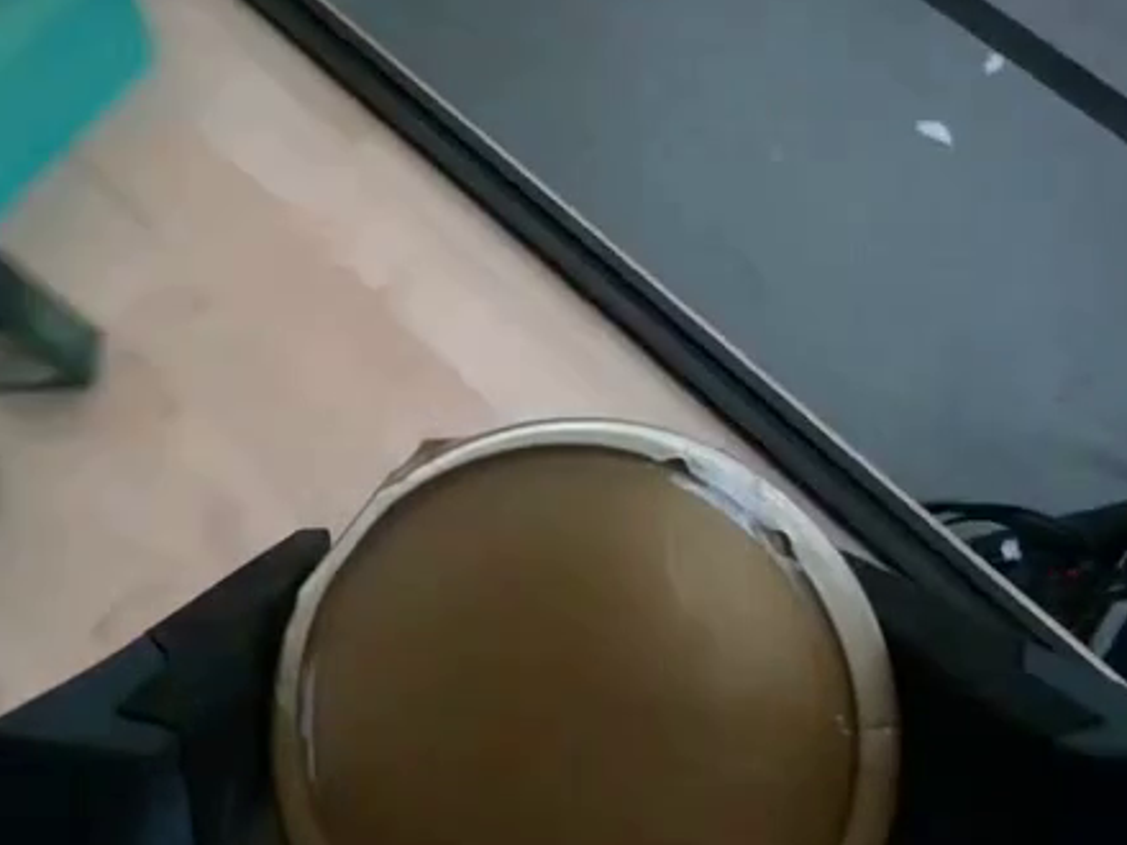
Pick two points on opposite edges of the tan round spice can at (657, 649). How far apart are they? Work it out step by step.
Real size: about 5.3 cm
Opposite edges: (283, 649), (884, 649)
Size in the image = 884 - 283 = 601 px
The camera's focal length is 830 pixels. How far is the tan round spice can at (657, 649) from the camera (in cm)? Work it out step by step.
Depth = focal length * real size / size in the image = 830 * 5.3 / 601 = 7.3 cm
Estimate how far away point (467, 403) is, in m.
0.37
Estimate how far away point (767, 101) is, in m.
1.32
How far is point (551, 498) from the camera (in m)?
0.07
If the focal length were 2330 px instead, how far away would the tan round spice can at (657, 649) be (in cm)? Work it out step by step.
Depth = focal length * real size / size in the image = 2330 * 5.3 / 601 = 20.5 cm
